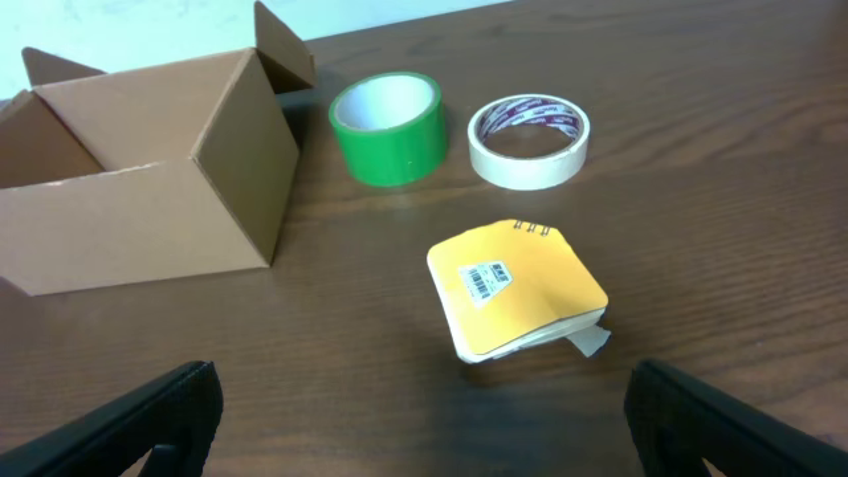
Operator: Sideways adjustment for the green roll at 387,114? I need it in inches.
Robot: left: 1.2 inches
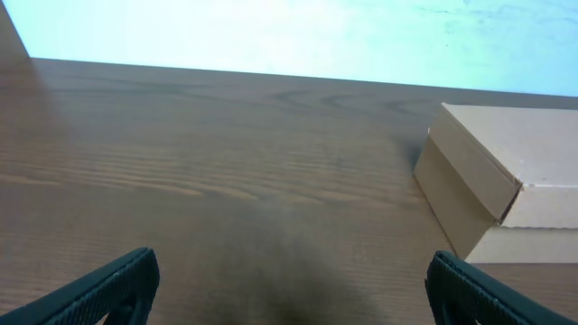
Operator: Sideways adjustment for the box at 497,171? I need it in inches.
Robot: right: 6.4 inches
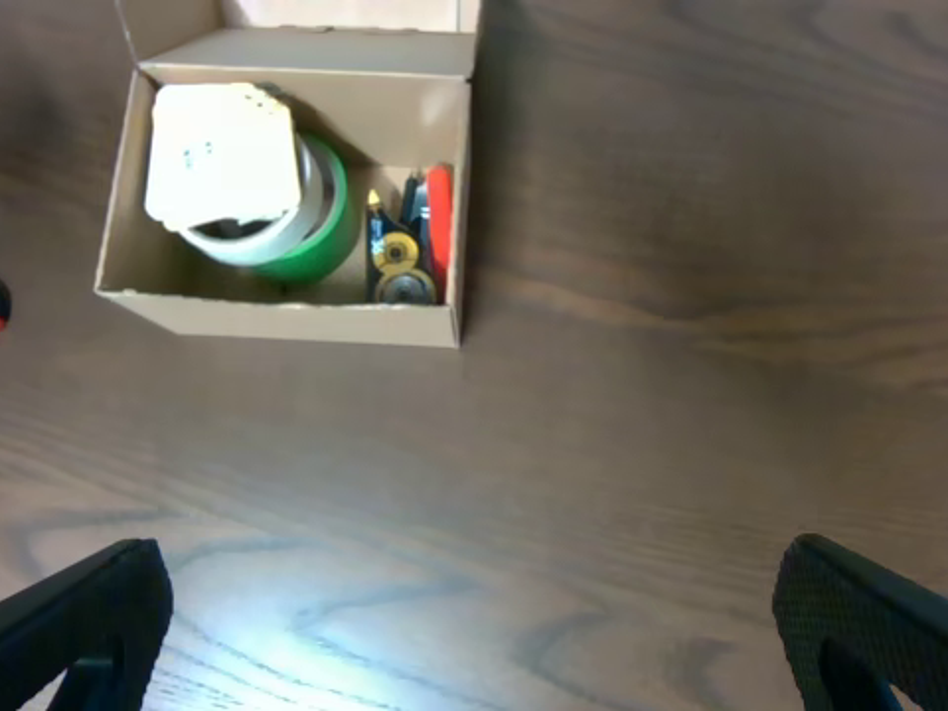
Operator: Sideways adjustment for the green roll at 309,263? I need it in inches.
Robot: left: 4.1 inches
